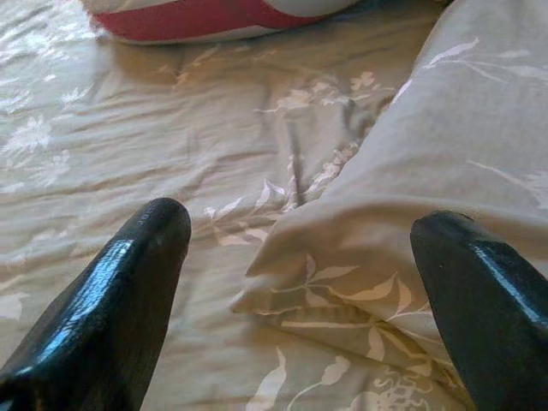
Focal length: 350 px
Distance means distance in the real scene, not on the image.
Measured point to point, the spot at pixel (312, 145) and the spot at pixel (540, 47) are 28 centimeters apart.
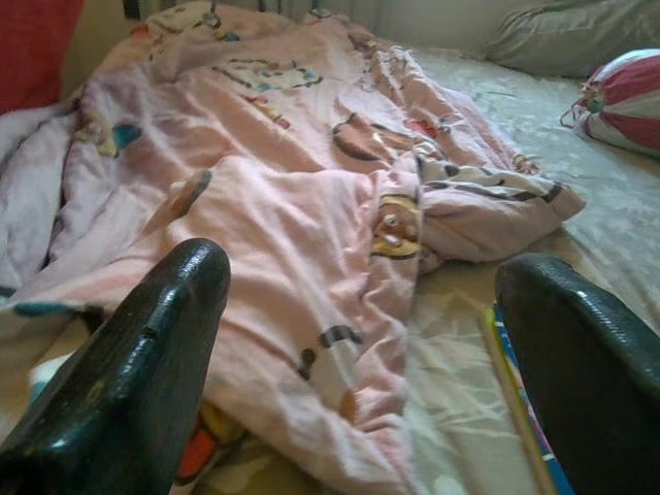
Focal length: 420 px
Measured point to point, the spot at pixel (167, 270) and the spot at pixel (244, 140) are 51 centimeters apart.
